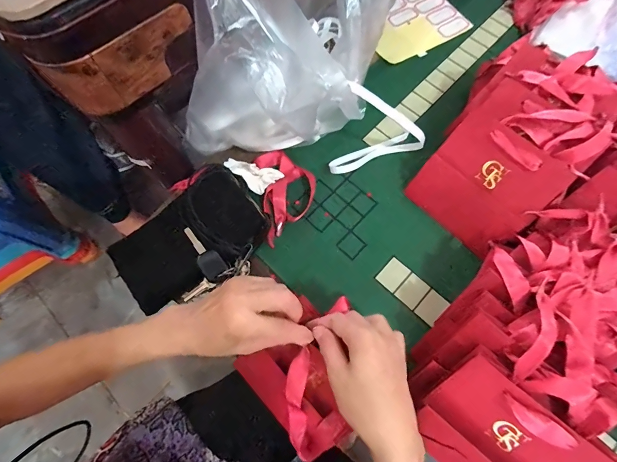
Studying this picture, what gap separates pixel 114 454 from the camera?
44.9 cm

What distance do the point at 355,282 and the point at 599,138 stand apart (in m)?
0.313

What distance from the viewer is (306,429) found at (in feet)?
1.204

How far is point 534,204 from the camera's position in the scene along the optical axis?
0.403 metres

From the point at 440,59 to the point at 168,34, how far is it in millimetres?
428

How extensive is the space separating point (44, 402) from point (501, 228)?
1.748 ft

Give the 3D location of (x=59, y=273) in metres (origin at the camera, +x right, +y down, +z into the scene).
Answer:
(-0.707, 0.122, 0.965)

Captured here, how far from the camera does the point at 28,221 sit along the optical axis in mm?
751

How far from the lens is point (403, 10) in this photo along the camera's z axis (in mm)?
592

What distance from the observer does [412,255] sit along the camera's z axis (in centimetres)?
45.3

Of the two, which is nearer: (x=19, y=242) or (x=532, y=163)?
(x=532, y=163)

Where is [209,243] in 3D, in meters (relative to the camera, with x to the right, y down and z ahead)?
(-0.125, 0.016, 0.428)

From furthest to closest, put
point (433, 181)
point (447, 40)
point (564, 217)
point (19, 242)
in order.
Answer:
point (19, 242) → point (447, 40) → point (433, 181) → point (564, 217)

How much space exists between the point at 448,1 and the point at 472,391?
627 mm

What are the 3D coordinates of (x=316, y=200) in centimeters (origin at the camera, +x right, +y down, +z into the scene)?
(1.1, -4.3, 47.7)

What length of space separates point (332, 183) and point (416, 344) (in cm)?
23.7

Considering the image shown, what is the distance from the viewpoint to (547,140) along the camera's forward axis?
1.291 feet

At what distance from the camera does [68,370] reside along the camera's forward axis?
32.3 centimetres

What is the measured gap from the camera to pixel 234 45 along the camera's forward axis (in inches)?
12.05

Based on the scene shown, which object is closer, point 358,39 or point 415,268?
point 358,39

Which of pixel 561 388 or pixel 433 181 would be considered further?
pixel 433 181

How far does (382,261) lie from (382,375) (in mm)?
199

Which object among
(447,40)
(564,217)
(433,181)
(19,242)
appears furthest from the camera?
(19,242)
